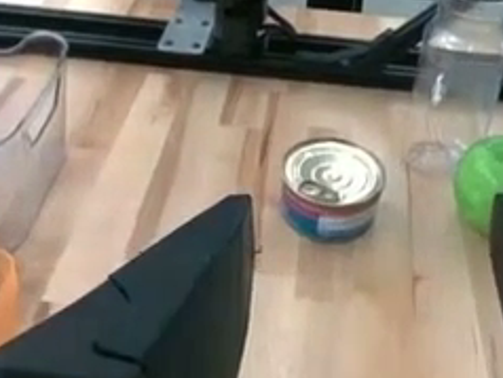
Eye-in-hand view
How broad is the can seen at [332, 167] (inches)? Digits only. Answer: 3.0
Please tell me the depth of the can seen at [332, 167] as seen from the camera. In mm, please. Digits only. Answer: 560
